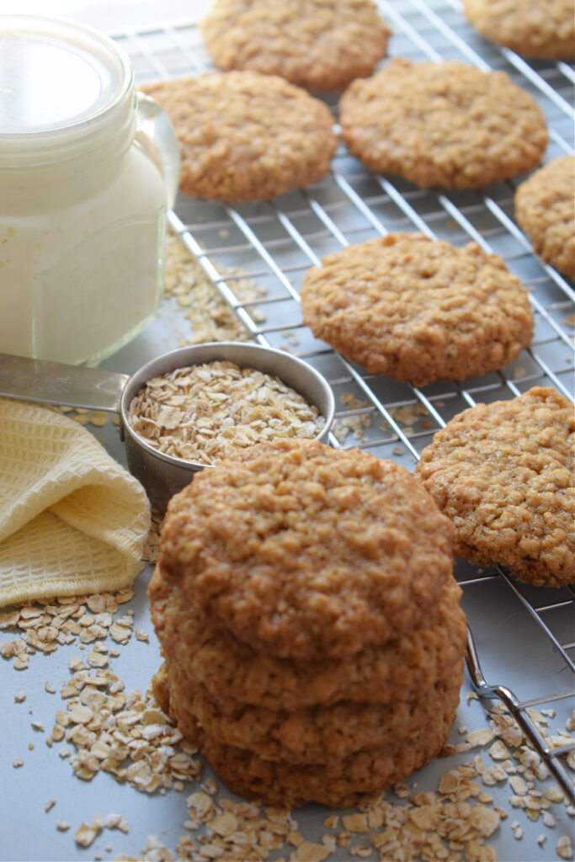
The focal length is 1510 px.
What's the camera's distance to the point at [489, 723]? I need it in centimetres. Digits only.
42.6
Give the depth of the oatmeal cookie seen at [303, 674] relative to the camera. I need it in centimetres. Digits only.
38.0
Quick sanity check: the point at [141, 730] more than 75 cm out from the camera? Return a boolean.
False
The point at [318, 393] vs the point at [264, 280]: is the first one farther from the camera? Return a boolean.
False
